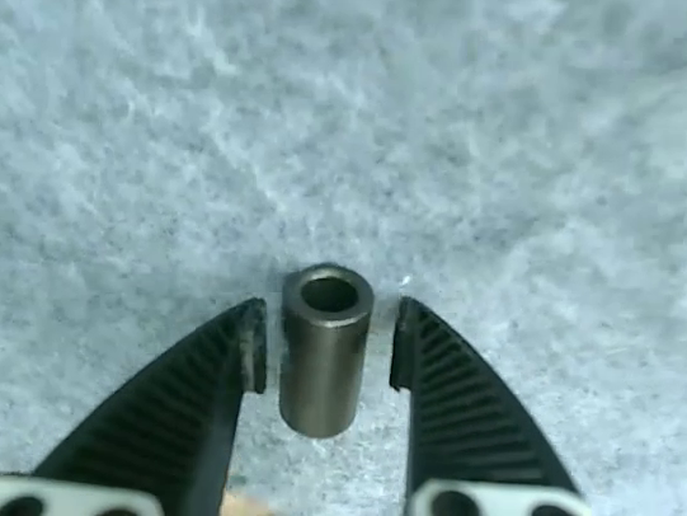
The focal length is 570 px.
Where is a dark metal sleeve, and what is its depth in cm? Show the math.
Position in the image: (325, 378)
Edge pixels: (283, 349), (364, 352)
Size in the image = sqrt((364 - 283)^2 + (352 - 349)^2) = 81 px
Real size: about 1.6 cm
Distance from the camera = focal length * real size / size in the image = 570 * 1.6 / 81 = 11.3 cm
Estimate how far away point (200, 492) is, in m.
0.080
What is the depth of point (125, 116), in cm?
10.2
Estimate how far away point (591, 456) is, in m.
0.143
